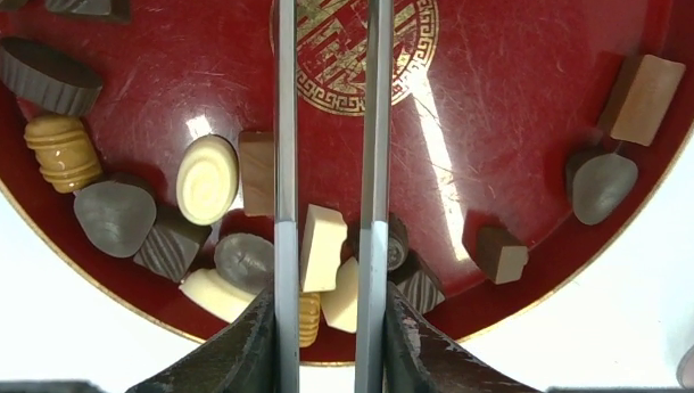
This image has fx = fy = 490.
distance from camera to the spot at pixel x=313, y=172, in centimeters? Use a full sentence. The distance between the lens and the spot at pixel x=313, y=172 is 22.3 cm.
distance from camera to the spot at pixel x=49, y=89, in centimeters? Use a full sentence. Along the camera's viewing axis, the spot at pixel x=49, y=89 is 17.7 cm out.
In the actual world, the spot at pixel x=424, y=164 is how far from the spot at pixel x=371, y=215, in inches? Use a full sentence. The Euclidean distance from the spot at pixel x=424, y=164 to the spot at pixel x=371, y=215 measures 4.9 in.
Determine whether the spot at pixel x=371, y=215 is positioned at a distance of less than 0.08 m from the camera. no
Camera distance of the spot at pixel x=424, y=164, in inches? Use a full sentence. Looking through the camera, the spot at pixel x=424, y=164 is about 9.0 in away.
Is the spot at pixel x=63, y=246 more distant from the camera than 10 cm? yes
